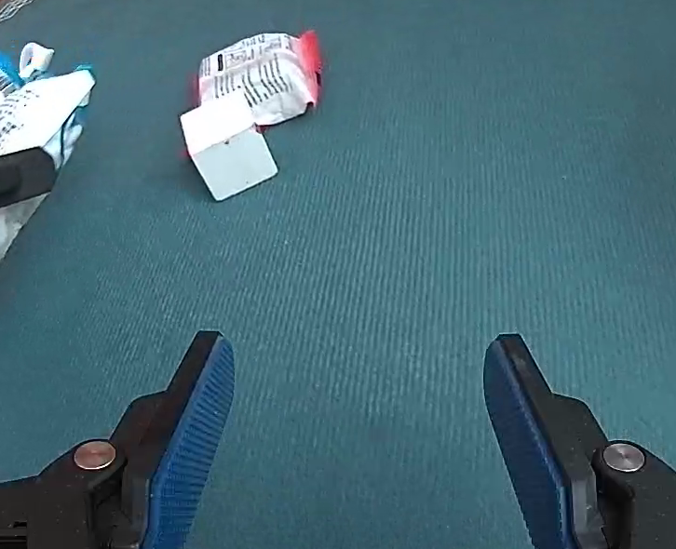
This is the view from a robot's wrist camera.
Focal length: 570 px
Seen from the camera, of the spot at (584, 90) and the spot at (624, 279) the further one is the spot at (584, 90).
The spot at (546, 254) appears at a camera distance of 18.5 centimetres.
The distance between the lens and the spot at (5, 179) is 17.4 centimetres.
